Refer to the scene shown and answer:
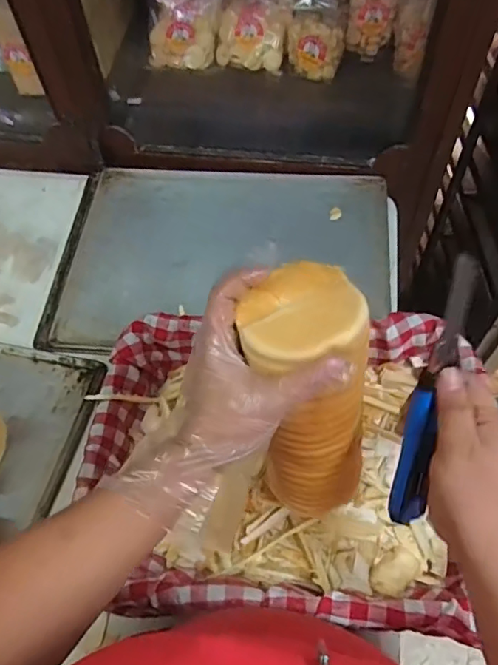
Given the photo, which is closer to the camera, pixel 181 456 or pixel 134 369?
pixel 181 456

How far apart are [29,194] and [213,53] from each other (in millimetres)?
365

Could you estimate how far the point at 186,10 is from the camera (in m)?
0.831

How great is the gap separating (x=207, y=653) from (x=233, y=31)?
2.746 ft

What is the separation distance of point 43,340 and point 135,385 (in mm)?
194

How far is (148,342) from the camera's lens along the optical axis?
2.005 ft

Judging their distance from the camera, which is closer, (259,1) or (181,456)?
(181,456)

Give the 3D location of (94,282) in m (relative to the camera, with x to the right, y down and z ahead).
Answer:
(-0.218, -0.069, 0.732)

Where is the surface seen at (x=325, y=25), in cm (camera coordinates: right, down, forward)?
(10.9, -43.6, 75.1)

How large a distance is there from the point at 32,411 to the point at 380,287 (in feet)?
1.538

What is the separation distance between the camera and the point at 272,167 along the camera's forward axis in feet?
2.713

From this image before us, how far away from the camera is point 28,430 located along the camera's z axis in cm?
62.6

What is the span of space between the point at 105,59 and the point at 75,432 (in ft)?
1.914

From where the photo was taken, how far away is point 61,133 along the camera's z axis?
32.23 inches

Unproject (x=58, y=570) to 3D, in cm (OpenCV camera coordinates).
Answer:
(-11.5, 14.3, 30.8)

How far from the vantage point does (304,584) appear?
0.479 meters

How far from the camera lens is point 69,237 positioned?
2.580 ft

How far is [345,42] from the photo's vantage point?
31.26 inches

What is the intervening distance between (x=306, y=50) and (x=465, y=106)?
0.245 metres

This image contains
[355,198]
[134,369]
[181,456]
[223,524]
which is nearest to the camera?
[181,456]

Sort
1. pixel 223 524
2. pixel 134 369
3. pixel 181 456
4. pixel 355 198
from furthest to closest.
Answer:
pixel 355 198
pixel 134 369
pixel 223 524
pixel 181 456

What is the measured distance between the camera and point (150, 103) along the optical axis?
99.4 cm
